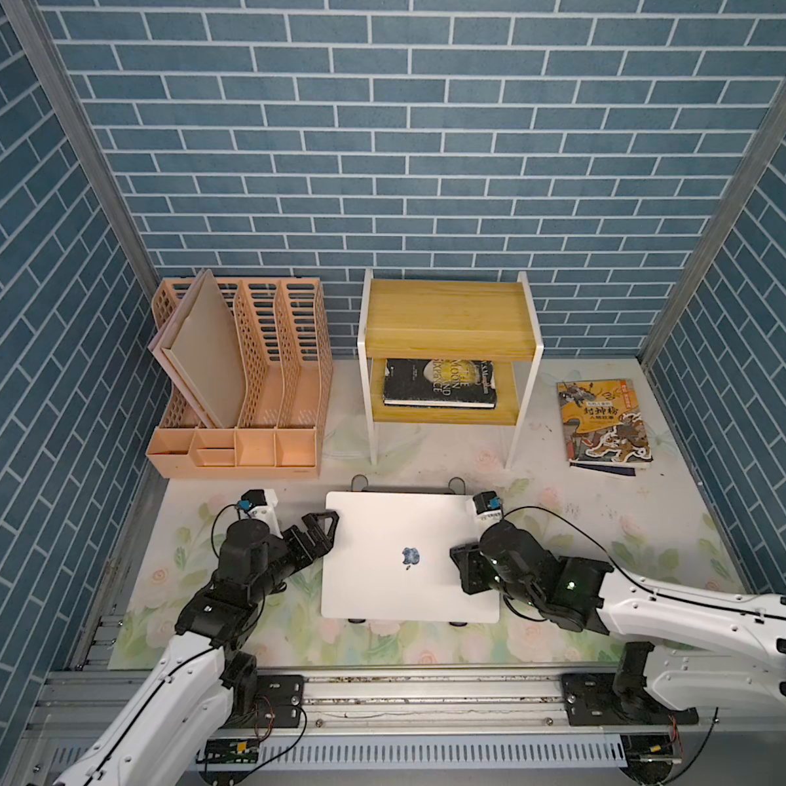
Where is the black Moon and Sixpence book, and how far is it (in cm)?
(440, 384), 94.1 cm
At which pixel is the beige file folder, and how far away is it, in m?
(206, 353), 1.012 m
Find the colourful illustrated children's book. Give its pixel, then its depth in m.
(603, 423), 1.086 m
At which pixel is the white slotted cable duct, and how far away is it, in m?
(542, 750), 0.714 m
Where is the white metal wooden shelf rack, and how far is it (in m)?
(400, 319), 0.836 m
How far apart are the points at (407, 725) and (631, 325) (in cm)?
99.2
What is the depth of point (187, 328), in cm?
86.3
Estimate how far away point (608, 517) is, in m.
0.96
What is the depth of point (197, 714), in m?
0.59
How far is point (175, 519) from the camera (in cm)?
95.4
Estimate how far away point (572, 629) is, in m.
0.59
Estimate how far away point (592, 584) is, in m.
0.59
